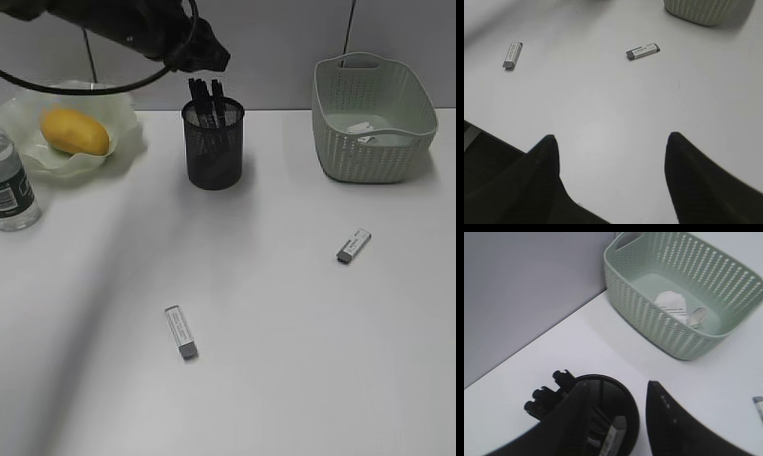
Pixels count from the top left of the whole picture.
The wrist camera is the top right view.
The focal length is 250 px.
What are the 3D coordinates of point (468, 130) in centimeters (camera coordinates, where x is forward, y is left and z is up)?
(110.1, 61.6, -7.8)

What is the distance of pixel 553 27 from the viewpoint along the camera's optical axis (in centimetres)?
48.8

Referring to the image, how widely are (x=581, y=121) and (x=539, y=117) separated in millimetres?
65

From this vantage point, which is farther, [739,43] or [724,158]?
[739,43]

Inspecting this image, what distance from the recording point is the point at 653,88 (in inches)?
16.26

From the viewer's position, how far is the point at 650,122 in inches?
15.02

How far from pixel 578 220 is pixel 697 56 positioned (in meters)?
0.770

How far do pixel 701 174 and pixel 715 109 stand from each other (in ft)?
1.099

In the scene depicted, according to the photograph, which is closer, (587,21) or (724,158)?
(724,158)

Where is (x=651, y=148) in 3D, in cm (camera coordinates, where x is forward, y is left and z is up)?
(36.0, -5.3, -5.2)

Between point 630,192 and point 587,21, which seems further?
point 587,21

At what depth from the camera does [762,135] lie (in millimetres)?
369

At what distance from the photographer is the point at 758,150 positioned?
35.8cm

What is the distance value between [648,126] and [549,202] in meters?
0.283

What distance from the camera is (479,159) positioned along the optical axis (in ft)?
3.466

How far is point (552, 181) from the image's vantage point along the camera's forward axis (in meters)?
0.108

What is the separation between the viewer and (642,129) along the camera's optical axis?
37.6 centimetres
